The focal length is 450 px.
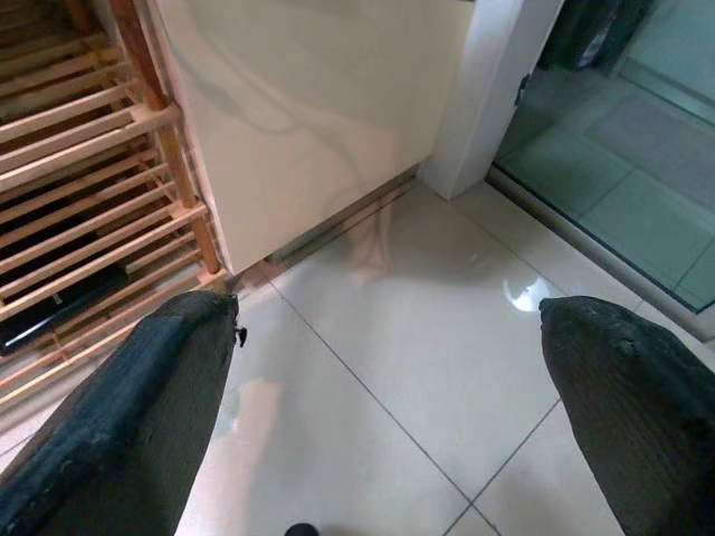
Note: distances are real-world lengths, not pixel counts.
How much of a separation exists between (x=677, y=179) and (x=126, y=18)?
1.171m

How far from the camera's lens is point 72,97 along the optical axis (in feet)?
1.804

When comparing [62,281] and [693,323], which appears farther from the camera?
[693,323]

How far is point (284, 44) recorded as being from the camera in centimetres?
53.6

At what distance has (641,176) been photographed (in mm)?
1075

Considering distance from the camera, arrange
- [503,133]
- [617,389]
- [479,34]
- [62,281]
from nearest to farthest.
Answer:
[617,389] → [62,281] → [479,34] → [503,133]

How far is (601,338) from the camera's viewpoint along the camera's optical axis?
0.077 metres

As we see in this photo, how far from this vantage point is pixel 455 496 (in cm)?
73.3

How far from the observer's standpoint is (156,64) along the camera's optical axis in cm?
48.2

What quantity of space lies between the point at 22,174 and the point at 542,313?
0.545 metres

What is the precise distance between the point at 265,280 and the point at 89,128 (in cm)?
46.0

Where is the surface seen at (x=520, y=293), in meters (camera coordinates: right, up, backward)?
(0.323, -0.056, -0.899)

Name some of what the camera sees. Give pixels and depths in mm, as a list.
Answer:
- cream cabinet (303, 112): 641 mm

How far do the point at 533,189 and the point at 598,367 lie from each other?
40.77 inches

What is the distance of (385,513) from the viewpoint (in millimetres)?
717

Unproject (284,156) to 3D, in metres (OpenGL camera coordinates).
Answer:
(-0.112, 0.164, -0.685)

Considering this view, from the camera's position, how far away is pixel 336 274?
36.14 inches

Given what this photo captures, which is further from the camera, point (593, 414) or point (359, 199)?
point (359, 199)
